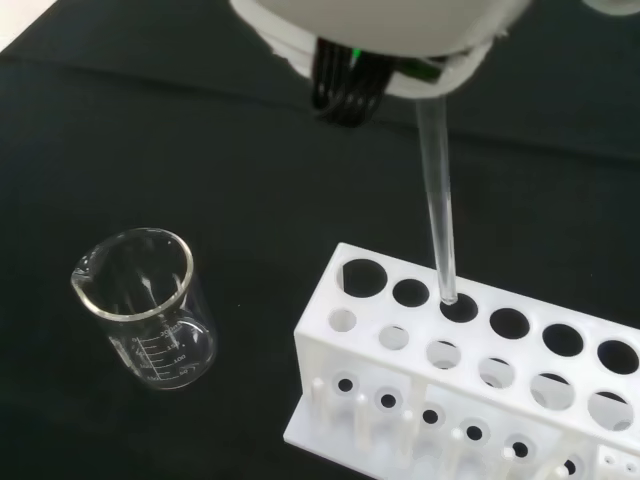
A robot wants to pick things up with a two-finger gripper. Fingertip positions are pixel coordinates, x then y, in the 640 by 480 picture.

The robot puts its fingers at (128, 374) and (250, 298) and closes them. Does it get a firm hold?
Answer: No

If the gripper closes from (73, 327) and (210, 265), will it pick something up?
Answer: Yes

